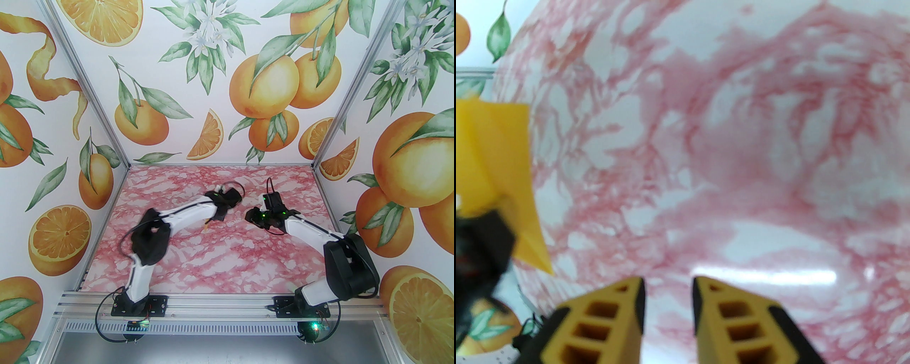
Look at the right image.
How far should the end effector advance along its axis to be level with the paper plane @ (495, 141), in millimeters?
About 103 mm along the axis.
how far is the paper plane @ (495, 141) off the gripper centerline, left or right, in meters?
Close to 0.160 m left.
